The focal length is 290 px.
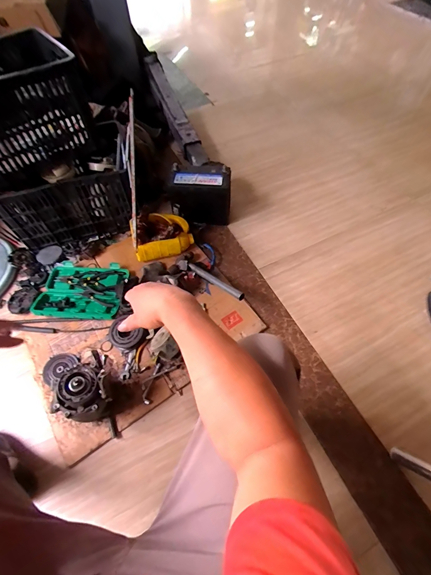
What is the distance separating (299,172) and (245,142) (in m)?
0.384

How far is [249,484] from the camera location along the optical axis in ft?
0.970

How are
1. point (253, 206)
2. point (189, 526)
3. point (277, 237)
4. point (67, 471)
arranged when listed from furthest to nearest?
1. point (253, 206)
2. point (277, 237)
3. point (67, 471)
4. point (189, 526)

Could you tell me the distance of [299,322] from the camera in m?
1.008

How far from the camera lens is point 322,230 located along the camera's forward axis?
1.215 meters

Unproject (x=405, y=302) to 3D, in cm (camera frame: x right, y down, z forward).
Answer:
(67.2, 5.4, 102.5)

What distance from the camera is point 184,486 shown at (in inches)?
17.41

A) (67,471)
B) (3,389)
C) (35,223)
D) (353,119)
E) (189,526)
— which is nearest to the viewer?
(189,526)

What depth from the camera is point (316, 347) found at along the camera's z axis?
956 millimetres

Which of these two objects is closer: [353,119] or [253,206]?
[253,206]

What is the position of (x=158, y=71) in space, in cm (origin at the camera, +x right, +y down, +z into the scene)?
(-35.1, -132.0, 174.8)

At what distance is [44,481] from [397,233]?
1466 mm

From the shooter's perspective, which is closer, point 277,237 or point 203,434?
point 203,434

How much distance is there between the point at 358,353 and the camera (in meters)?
0.939

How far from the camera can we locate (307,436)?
0.805 metres

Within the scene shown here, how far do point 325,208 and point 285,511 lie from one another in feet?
4.152

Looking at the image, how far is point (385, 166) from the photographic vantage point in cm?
143.0

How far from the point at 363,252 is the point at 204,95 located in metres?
1.539

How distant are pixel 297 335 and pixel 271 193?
2.450ft

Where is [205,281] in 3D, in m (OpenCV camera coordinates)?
(-0.038, -0.024, 1.072)

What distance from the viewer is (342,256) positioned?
1132mm

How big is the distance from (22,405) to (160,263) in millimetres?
612

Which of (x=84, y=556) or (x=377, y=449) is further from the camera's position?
(x=377, y=449)
